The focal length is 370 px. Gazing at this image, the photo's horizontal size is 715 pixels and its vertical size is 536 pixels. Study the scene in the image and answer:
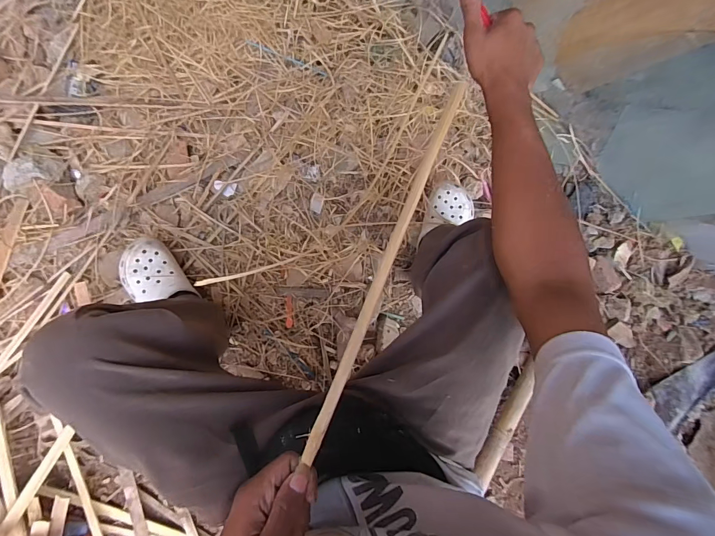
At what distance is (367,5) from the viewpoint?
2.981 feet

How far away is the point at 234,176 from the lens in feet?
2.807

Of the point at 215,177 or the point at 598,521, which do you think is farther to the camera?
the point at 215,177

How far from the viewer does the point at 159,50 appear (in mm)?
823

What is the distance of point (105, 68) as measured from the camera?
80.9cm

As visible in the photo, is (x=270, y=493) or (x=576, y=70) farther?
(x=576, y=70)

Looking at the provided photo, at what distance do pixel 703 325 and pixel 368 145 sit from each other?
0.998 metres

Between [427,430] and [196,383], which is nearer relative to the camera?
[196,383]

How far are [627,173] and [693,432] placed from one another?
2.307 feet

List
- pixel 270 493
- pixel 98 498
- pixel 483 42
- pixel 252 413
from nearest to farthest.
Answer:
pixel 270 493, pixel 483 42, pixel 252 413, pixel 98 498

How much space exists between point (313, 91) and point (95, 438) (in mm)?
780

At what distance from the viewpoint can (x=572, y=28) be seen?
2.709ft

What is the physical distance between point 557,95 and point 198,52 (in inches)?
35.07

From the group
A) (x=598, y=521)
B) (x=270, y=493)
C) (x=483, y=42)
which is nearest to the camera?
(x=598, y=521)

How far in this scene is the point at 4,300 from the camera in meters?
0.721

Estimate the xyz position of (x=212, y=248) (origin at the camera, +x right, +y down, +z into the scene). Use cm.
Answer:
(-32.9, -4.5, 83.1)

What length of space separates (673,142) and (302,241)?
0.945m

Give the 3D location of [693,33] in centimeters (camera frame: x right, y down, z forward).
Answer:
(68.6, -47.9, 74.9)

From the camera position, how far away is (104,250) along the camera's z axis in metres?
0.772

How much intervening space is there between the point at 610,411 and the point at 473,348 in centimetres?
19.7

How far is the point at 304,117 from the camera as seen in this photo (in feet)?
2.853

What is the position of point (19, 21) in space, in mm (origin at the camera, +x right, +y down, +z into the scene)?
(-739, -539, 803)

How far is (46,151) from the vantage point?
0.769 metres
